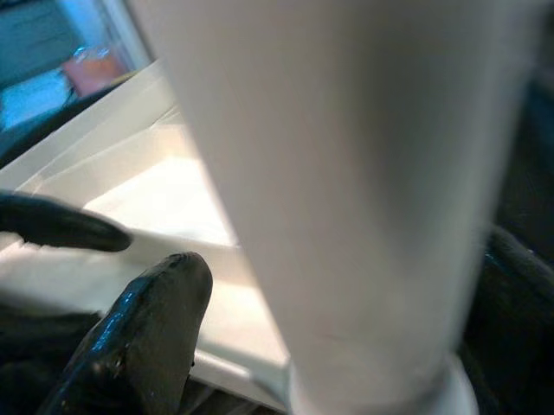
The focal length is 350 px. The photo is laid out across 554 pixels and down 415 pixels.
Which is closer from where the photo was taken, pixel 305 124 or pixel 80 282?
pixel 305 124

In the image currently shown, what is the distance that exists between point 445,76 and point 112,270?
7.42 inches

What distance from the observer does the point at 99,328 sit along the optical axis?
2.51 inches

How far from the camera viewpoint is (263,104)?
48 mm

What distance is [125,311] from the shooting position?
6.5 cm

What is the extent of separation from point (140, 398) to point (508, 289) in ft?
0.221

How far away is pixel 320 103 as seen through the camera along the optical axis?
4.6cm

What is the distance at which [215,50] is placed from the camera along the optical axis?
1.81 inches

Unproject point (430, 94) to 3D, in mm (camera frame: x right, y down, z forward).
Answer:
(21, -15, 48)

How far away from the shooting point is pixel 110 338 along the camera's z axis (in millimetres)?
60

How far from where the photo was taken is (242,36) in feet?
0.143

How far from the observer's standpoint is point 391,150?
49 millimetres

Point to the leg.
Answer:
(346, 199)

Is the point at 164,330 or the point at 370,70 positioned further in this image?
the point at 164,330

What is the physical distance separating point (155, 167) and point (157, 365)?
219 millimetres

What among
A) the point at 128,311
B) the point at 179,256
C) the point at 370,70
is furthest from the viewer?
the point at 179,256

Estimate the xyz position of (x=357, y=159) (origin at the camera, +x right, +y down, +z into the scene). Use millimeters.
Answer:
(11, -6, 49)

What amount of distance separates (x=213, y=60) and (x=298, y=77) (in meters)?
0.012
